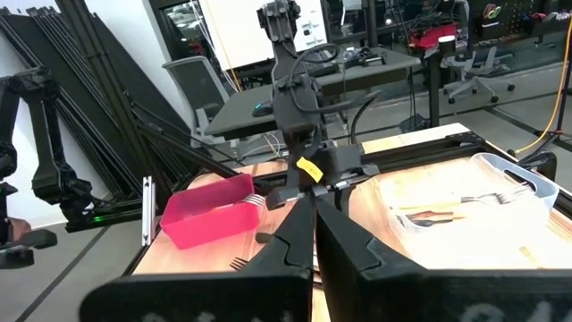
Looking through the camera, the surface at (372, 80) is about 96.8cm away.
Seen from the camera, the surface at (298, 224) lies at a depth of 8.0cm.
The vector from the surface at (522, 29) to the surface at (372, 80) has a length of 163.9cm.
